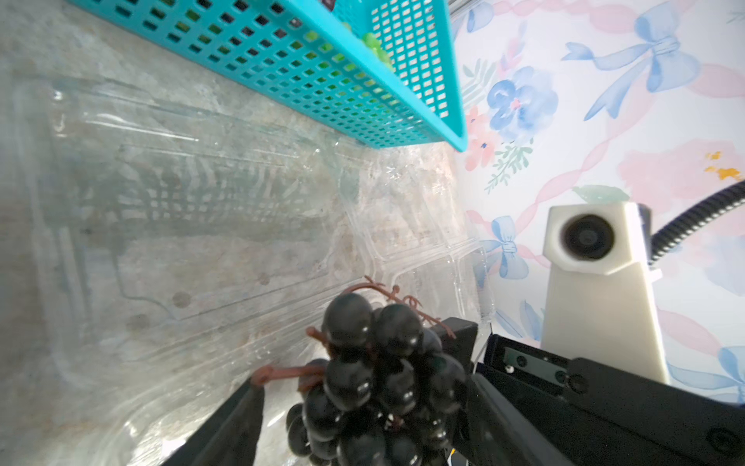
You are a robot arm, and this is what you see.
- How should I move, left or right, to get my gripper in line with the teal perforated plastic basket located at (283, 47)?
- From what I can see, left.
- How far is the teal perforated plastic basket from where the picture was taken?
- It's about 0.144 m away.
